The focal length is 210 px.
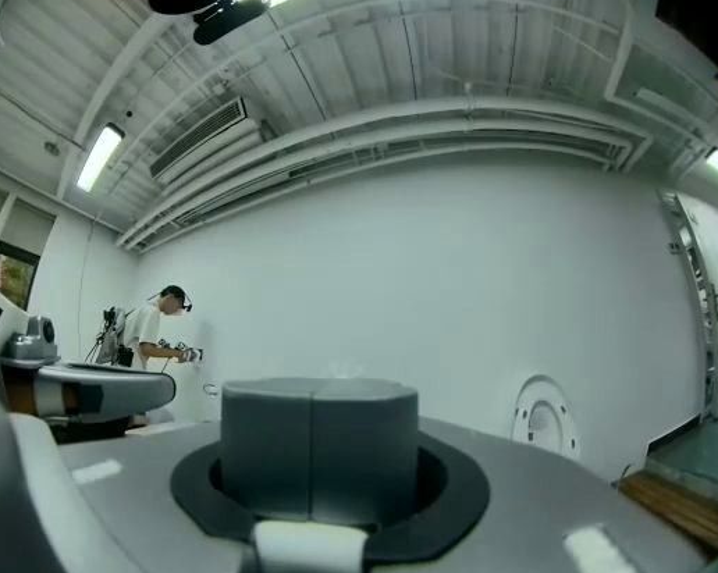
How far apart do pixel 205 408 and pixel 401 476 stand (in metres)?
2.06

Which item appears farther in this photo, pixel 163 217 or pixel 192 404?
pixel 163 217

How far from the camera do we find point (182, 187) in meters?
1.54

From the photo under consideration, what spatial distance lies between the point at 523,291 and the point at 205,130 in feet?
7.99

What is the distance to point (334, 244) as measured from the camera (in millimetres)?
1481

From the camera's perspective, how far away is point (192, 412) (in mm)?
1341

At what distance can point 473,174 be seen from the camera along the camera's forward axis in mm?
1378

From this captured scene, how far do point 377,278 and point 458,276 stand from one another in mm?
481

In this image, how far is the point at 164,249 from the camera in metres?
2.28

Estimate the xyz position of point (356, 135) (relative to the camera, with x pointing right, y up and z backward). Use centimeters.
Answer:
(0.8, 102.9, -128.9)

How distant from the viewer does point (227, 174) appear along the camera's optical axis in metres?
1.56

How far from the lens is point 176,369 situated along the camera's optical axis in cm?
154.2

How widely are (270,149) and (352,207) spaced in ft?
2.44

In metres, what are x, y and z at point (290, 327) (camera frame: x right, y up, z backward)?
(-0.470, -0.280, -1.366)

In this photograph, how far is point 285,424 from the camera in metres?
0.06

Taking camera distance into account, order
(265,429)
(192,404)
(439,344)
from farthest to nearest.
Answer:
(192,404) → (439,344) → (265,429)

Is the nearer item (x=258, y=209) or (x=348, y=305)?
(x=348, y=305)

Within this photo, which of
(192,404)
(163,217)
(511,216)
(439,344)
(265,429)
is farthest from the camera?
(163,217)

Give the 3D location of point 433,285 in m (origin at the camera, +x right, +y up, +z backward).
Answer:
(0.436, 0.008, -1.217)

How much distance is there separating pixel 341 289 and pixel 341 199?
0.75 meters

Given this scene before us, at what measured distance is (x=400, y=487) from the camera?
0.06m

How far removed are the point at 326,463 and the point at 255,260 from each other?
1.83 metres

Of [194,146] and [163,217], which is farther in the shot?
[163,217]
